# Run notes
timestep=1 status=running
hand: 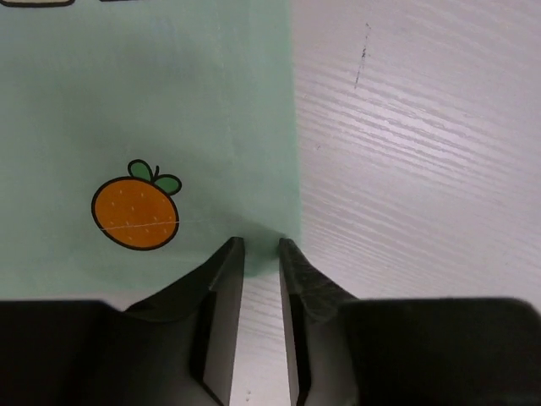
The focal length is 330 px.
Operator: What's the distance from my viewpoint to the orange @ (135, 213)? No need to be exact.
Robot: It's about 14 cm away.
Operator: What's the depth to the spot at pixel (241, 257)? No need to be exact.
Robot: Looks like 13 cm.
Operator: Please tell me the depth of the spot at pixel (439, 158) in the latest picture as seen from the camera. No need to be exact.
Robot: The spot at pixel (439, 158) in the latest picture sits about 14 cm away.
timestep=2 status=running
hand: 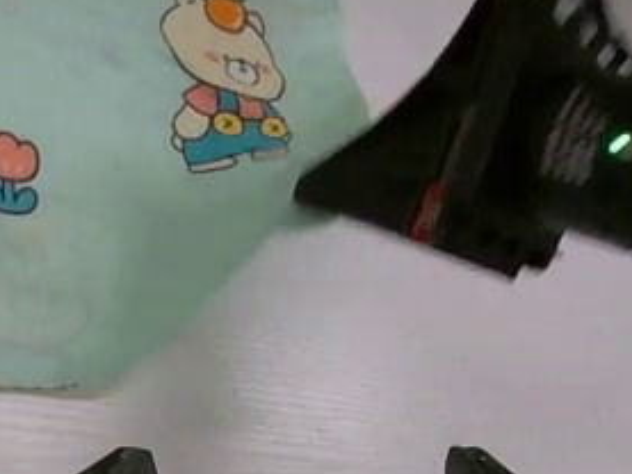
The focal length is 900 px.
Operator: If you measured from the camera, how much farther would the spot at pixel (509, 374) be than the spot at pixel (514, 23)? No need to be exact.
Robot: The spot at pixel (509, 374) is 22 cm farther back.
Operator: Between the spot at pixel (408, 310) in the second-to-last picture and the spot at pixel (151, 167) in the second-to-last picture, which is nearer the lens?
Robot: Pretty sure it's the spot at pixel (408, 310) in the second-to-last picture.
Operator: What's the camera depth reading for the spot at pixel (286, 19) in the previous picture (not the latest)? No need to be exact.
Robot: It's 12 cm away.
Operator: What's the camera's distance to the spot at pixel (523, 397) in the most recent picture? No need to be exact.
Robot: Its depth is about 51 cm.
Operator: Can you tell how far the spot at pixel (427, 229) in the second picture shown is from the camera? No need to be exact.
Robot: The camera is 30 cm from the spot at pixel (427, 229) in the second picture shown.
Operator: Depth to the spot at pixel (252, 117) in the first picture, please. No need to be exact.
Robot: It's roughly 13 cm from the lens.
